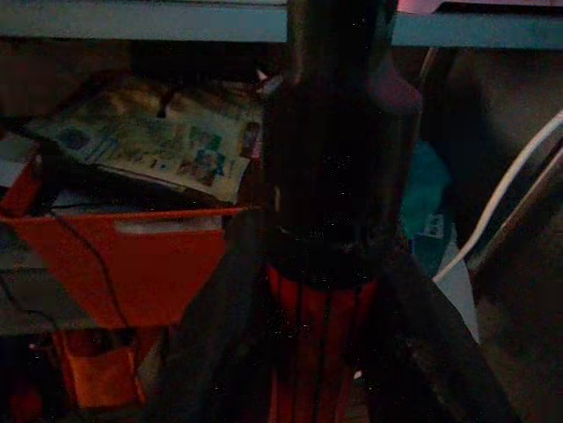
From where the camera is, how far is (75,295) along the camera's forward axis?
14.96 inches

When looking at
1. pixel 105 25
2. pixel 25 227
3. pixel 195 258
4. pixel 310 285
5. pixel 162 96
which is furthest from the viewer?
pixel 162 96

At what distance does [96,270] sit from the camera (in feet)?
1.140

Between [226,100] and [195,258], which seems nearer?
[195,258]

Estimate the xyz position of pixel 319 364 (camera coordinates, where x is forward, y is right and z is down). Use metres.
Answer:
(0.071, 0.007, 0.030)

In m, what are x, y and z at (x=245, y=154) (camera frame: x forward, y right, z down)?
(0.412, -0.045, -0.067)

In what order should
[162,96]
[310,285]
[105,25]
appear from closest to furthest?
[310,285] < [105,25] < [162,96]

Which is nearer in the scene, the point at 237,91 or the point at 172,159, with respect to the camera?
the point at 172,159

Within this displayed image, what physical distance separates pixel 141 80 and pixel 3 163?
0.614ft

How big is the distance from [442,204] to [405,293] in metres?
0.618

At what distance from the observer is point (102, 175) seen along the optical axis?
0.349 m

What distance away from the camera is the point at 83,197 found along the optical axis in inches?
13.82

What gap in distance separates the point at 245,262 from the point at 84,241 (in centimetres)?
29.6

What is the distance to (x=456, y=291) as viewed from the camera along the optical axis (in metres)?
0.504

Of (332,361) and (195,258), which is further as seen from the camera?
(195,258)

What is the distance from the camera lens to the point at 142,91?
1.475 ft

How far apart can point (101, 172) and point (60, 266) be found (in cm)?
9.7

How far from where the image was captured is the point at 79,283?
1.188 ft

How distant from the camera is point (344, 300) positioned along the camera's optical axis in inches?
2.44

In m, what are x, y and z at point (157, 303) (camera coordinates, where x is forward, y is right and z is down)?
(0.403, -0.143, 0.101)

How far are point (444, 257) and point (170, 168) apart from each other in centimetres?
41.6

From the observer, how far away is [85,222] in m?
0.297

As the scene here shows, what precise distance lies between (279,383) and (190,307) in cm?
3.0
